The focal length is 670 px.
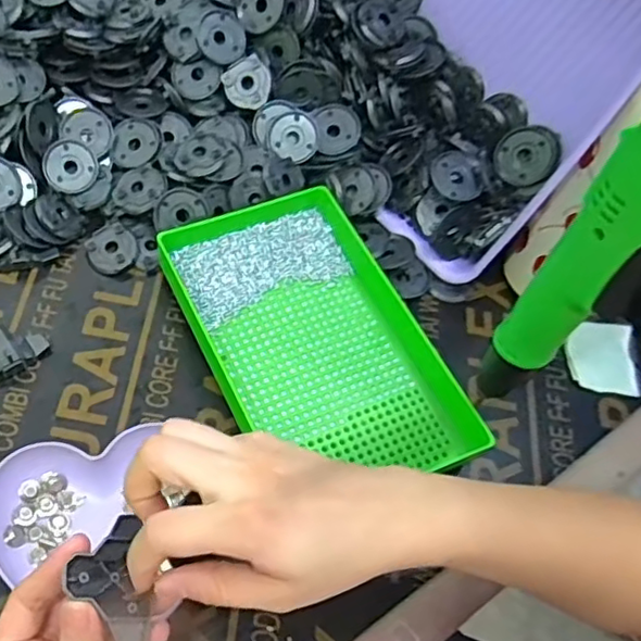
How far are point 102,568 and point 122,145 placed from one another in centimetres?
36.8

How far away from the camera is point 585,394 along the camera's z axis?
54.0cm

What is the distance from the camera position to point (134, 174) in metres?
0.535

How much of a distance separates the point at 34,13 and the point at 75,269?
0.225 metres

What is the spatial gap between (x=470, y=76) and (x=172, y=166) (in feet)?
0.835

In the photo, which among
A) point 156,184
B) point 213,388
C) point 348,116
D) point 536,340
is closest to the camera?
point 536,340

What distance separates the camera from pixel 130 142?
1.780ft

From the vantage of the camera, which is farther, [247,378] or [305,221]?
[305,221]

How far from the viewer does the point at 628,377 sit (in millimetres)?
559

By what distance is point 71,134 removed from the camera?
53.5 centimetres

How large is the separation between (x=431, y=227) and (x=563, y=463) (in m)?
0.205

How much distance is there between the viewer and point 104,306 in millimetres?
502

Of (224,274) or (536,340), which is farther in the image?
(224,274)

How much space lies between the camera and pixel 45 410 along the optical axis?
0.448m

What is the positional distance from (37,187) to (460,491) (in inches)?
15.48

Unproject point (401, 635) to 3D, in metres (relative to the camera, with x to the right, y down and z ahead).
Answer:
(0.048, 0.194, 0.412)

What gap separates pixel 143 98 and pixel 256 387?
271mm

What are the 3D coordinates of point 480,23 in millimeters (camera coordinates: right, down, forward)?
(120, -232, 577)

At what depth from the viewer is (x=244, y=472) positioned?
29.1 cm

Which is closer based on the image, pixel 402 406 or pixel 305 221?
pixel 402 406

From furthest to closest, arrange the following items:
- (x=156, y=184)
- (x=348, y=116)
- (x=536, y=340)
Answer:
1. (x=348, y=116)
2. (x=156, y=184)
3. (x=536, y=340)

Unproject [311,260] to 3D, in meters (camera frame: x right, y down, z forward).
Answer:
(-0.011, -0.047, 0.544)

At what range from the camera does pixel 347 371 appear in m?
0.501
